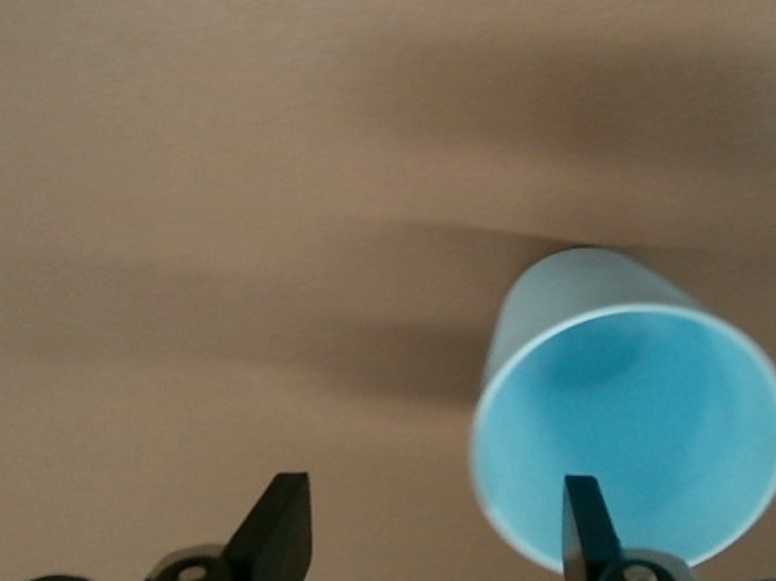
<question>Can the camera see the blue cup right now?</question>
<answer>yep</answer>
